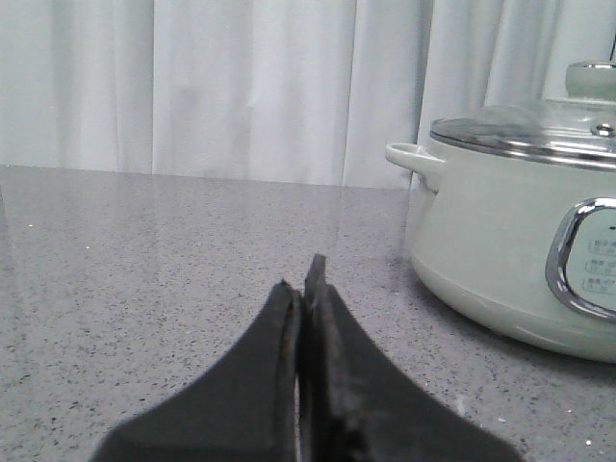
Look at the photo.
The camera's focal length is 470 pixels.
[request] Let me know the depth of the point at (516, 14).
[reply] Around 0.716 m.
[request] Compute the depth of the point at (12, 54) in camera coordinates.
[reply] 0.712 m, roughly.
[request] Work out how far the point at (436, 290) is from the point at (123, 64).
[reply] I'd say 0.588 m.
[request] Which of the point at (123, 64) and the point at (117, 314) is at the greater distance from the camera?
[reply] The point at (123, 64) is the more distant one.
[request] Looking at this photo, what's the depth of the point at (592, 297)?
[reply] 0.276 m.
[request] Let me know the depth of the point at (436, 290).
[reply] About 0.359 m from the camera.
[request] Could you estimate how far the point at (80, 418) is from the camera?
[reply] Roughly 0.238 m.
